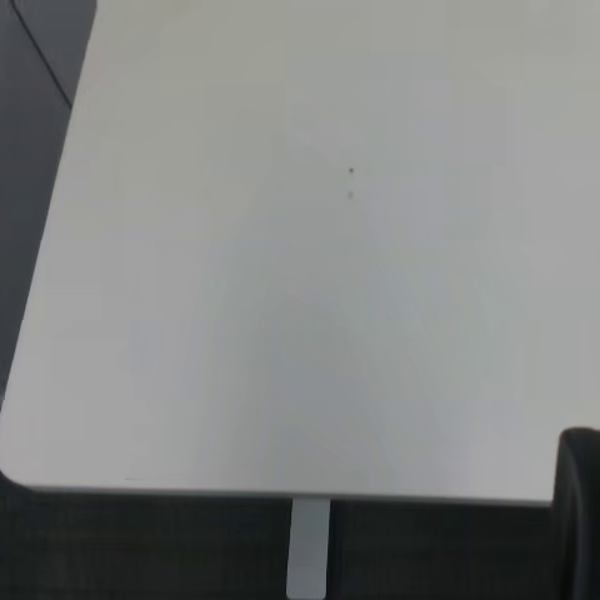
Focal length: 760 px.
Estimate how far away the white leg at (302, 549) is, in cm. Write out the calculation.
Actual size ≈ 6.3 cm
Opposite edges: (289, 549), (328, 550)
Size in pixels = sqrt((328 - 289)^2 + (550 - 549)^2) = 39 px
Distance = focal length * actual size / size in pixels = 760 * 6.3 / 39 = 122.8 cm
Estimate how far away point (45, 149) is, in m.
0.969
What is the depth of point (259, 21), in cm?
62.4
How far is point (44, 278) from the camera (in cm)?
53.2
